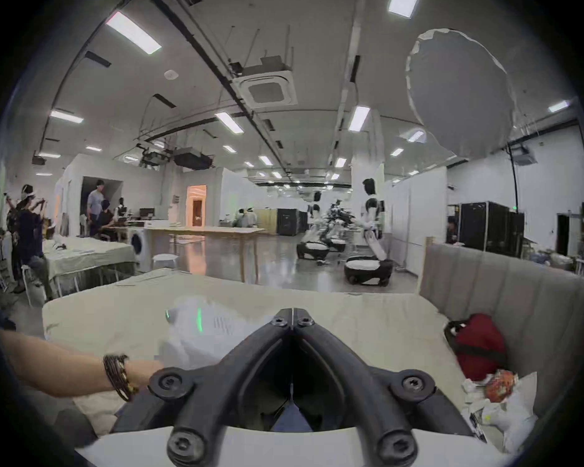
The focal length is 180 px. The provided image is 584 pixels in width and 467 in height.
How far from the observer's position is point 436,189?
200.8 centimetres

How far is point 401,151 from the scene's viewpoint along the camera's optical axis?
6730mm

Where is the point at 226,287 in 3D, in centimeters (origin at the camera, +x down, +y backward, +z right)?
(34.4, -105.2, -42.2)

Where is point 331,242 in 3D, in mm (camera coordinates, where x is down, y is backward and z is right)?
(242, -4741, 1085)

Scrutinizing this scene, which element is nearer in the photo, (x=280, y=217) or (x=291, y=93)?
(x=291, y=93)

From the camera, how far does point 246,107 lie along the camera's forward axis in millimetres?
3998

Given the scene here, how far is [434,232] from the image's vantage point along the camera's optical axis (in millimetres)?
2086

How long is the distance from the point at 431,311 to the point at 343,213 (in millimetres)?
1785

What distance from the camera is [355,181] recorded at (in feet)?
18.399

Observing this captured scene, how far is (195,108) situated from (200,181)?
321.0 centimetres

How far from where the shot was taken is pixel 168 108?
4578mm

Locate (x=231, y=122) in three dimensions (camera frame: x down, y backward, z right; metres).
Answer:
(-2.886, -3.878, -1.570)

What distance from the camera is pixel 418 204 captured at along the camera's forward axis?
2.514 meters

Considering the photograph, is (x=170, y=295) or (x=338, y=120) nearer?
(x=170, y=295)

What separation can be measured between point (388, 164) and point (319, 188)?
11.750ft

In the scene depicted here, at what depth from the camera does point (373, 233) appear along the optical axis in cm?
237.0

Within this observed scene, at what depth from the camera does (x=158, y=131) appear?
5.198 m

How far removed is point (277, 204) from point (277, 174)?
1.509 meters

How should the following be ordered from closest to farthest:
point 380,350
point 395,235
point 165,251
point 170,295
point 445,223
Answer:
1. point 380,350
2. point 170,295
3. point 445,223
4. point 165,251
5. point 395,235

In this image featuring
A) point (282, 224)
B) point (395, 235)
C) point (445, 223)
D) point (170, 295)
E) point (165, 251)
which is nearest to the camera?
point (170, 295)

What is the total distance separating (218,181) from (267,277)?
5798 mm

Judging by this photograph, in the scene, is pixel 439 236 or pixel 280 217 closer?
pixel 439 236

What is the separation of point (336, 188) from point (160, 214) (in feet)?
27.501
